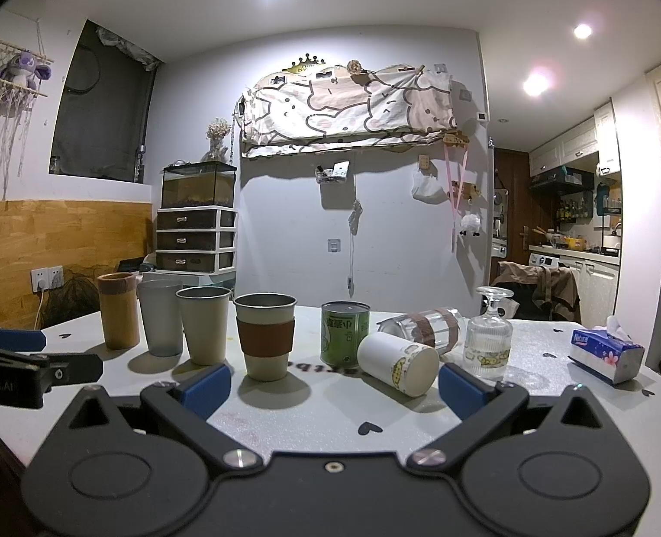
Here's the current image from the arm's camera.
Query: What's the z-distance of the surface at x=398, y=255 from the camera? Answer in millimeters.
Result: 1310 mm
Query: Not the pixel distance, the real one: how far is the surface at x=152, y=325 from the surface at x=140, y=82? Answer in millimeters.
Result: 1678 mm
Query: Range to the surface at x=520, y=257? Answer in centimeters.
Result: 297.4 cm
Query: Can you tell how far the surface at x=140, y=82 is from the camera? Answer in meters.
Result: 1.356 m
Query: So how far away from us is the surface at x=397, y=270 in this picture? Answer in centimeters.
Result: 131.4 cm
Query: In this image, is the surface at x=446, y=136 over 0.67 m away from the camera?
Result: Yes
